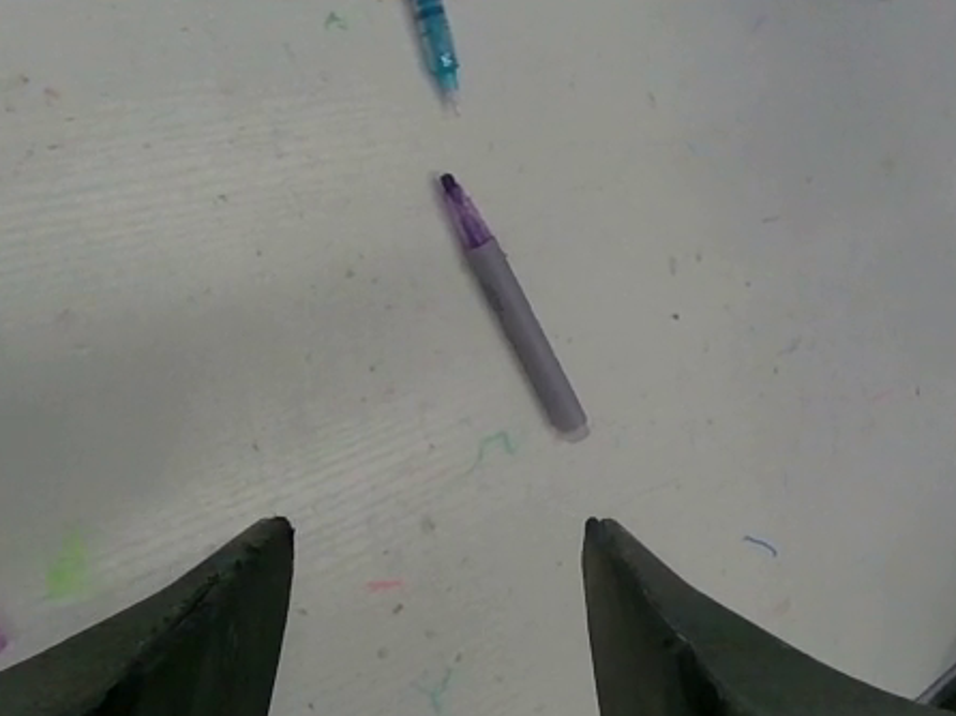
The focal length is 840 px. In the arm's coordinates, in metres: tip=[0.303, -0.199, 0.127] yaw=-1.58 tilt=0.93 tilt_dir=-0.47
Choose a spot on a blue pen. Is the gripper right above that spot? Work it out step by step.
Blue pen: at (434, 41)
Where the gripper would land: (251, 452)
Gap right in the image ~ 0.057 m
Gap up in the image ~ 0.130 m
Image right, in the arm's axes = (cos(yaw), sin(yaw)) = (cos(-1.58), sin(-1.58)) = (-0.009, -1.000)
Image up, in the arm's axes = (-sin(yaw), cos(yaw)) = (1.000, -0.009)
Move = gap right * image right + gap up * image up = 0.057 * (-0.009, -1.000) + 0.130 * (1.000, -0.009) = (0.129, -0.058) m
New position = tip + move = (0.303, -0.199) + (0.129, -0.058) = (0.432, -0.257) m
Distance to move = sqrt(0.129**2 + (-0.058)**2) = 0.141 m
Lined up (within 0.02 m)? 0.141 >= 0.02, so no
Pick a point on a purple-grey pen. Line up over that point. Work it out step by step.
Purple-grey pen: at (489, 266)
Where the gripper would land: (251, 452)
Gap right in the image ~ 0.078 m
Gap up in the image ~ 0.060 m
Image right, in the arm's axes = (cos(yaw), sin(yaw)) = (cos(-1.58), sin(-1.58)) = (-0.009, -1.000)
Image up, in the arm's axes = (-sin(yaw), cos(yaw)) = (1.000, -0.009)
Move = gap right * image right + gap up * image up = 0.078 * (-0.009, -1.000) + 0.060 * (1.000, -0.009) = (0.059, -0.079) m
New position = tip + move = (0.303, -0.199) + (0.059, -0.079) = (0.362, -0.278) m
Distance to move = sqrt(0.059**2 + (-0.079)**2) = 0.099 m
Already lined up (within 0.02 m)? 0.099 >= 0.02, so no
